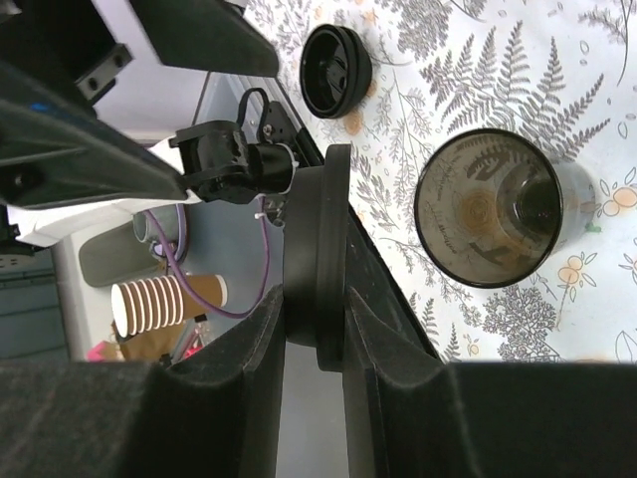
What is the distance between the camera and the point at (x=176, y=174)? I need it in metres.
=> Looks like 0.142 m.
closer one? the point at (x=257, y=451) / the point at (x=374, y=246)
=> The point at (x=257, y=451), by the look of it.
Please determine how far apart the point at (x=496, y=277) and the point at (x=176, y=174) are. I need it in metres.
=> Around 0.179 m, point to point.
Not the pixel distance, the real one: how far is the point at (x=257, y=451) from the point at (x=587, y=20)? I need it in metres.
=> The distance is about 0.310 m.
Depth to the point at (x=523, y=109), please. I need it in metres.
=> About 0.282 m.
